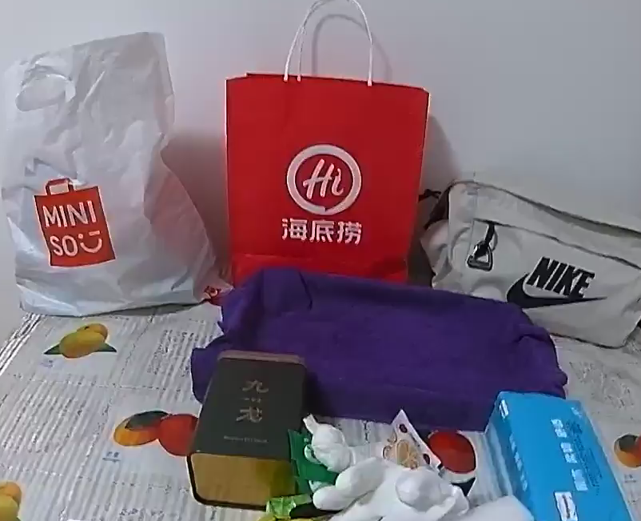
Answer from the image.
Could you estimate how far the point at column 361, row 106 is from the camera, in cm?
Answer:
54.0 centimeters.
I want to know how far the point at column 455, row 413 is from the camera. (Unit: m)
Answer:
0.424 meters.
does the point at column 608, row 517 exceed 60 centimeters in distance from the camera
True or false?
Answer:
False.
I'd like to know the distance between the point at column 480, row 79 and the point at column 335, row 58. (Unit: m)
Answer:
0.207 meters.
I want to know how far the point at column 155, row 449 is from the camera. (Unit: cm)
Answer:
38.0 centimeters.
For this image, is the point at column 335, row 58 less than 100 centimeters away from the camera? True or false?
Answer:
True.
